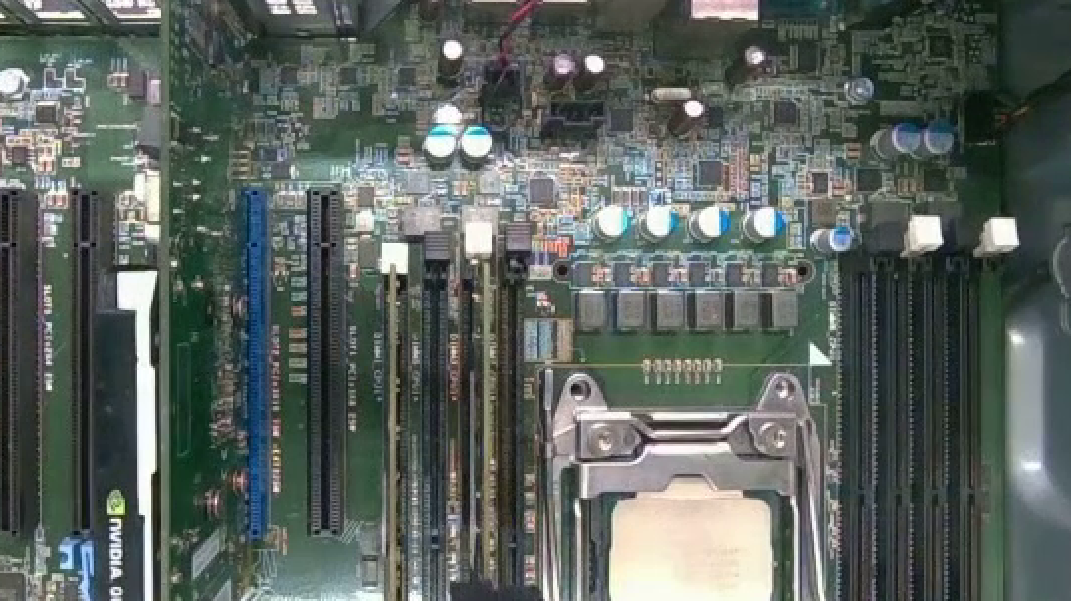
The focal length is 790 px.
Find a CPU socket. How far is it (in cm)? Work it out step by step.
Location: (687, 566)
Edges: (544, 540), (823, 540)
Size in the image = 823 - 544 = 279 px
Physical size ≈ 7.4 cm
Distance from the camera = focal length * physical size / size in the image = 790 * 7.4 / 279 = 21.0 cm
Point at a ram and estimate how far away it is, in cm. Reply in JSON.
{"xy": [490, 424], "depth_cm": 21.1}
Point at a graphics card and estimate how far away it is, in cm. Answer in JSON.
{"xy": [120, 504], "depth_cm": 14.1}
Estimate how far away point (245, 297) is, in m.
0.198
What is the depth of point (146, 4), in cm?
19.5
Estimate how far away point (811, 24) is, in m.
0.216
